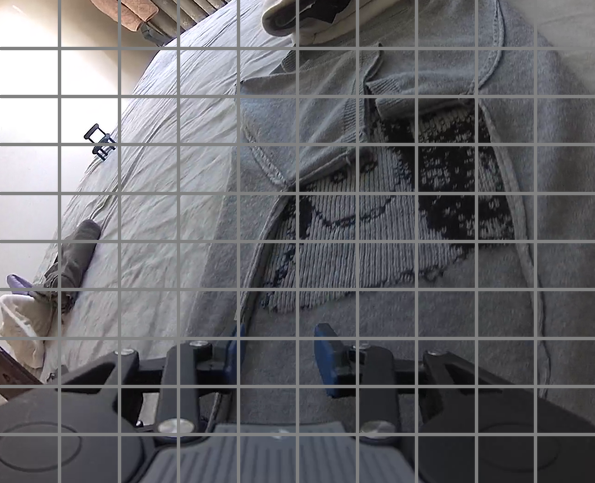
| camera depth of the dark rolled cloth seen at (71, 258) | 51.5 cm |
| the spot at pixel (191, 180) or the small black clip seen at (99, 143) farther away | the small black clip seen at (99, 143) |
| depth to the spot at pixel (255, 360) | 19.6 cm |
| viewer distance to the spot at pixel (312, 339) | 18.2 cm |
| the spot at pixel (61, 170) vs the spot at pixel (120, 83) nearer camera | the spot at pixel (61, 170) |
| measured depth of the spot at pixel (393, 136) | 22.2 cm |
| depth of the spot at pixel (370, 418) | 6.0 cm |
